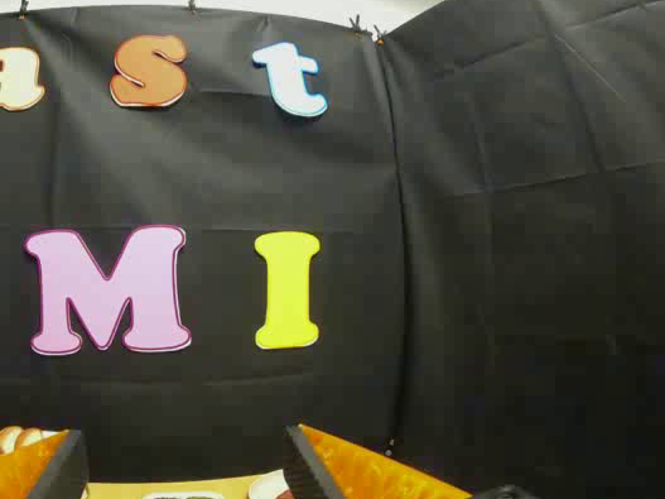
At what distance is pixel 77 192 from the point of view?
72.7 centimetres

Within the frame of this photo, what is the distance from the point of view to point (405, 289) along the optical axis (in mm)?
1188

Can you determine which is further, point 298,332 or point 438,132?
point 438,132

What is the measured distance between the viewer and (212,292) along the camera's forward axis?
2.893 ft

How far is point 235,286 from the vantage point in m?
0.915

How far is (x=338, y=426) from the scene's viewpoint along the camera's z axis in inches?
40.41

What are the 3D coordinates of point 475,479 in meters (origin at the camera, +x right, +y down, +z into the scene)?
(0.446, 0.647, 0.863)

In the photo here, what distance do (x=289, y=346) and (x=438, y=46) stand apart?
3.620 feet

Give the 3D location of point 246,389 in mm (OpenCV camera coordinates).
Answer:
(-184, 376, 901)

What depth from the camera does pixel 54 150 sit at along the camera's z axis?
70.9 centimetres

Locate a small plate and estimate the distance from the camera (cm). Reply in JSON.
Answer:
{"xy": [266, 493], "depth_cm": 64.8}

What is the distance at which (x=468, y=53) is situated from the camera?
103.9 cm

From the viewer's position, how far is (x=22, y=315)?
2.125 feet

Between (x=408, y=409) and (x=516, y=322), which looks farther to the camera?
(x=408, y=409)

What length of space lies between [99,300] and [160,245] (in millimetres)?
192

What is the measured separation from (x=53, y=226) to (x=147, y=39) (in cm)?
60.6

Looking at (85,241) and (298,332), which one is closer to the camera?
(85,241)

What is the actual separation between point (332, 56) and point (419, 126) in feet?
1.245
